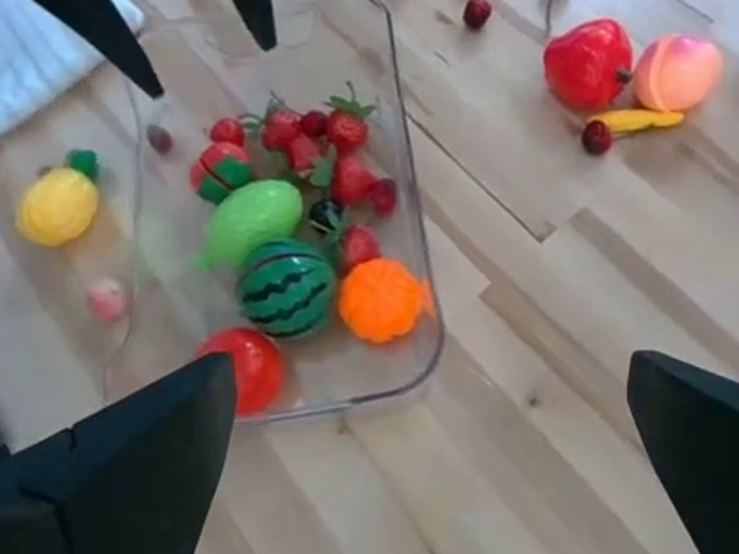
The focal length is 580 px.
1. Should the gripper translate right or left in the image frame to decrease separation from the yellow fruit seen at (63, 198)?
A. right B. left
B
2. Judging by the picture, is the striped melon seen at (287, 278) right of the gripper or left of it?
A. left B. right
A
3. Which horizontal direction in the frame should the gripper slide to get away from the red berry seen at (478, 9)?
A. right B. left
B
